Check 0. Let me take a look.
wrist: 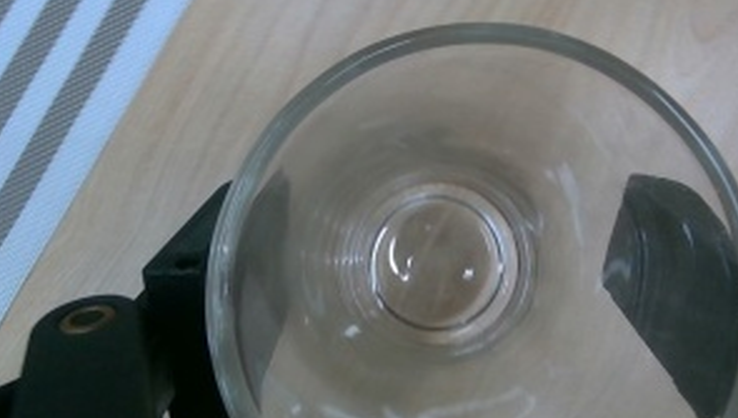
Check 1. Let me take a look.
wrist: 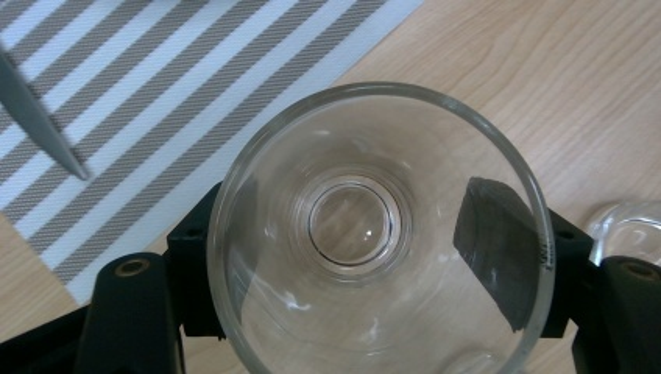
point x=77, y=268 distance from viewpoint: 18.8 centimetres
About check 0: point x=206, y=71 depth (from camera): 20.2 centimetres
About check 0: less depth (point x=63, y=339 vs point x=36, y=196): point x=63, y=339
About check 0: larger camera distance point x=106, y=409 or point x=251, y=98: point x=251, y=98
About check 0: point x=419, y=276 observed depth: 16.2 centimetres
